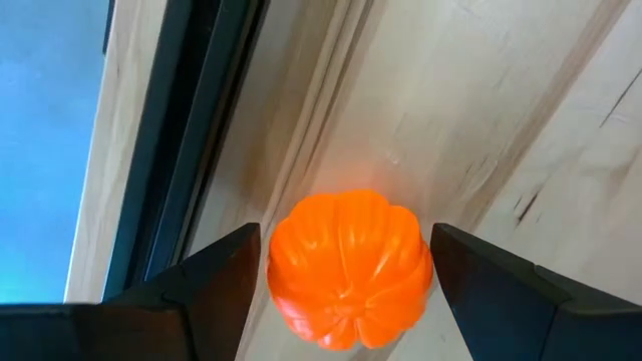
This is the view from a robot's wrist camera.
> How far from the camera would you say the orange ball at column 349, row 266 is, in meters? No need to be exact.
Approximately 0.09 m
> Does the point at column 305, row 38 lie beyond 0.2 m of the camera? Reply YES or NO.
NO
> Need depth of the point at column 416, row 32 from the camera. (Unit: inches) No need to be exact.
Approximately 4 in
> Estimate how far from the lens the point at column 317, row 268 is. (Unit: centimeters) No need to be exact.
Approximately 9 cm
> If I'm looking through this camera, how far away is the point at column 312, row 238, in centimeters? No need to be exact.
Approximately 9 cm
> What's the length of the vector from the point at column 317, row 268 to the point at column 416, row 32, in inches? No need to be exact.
Approximately 3 in
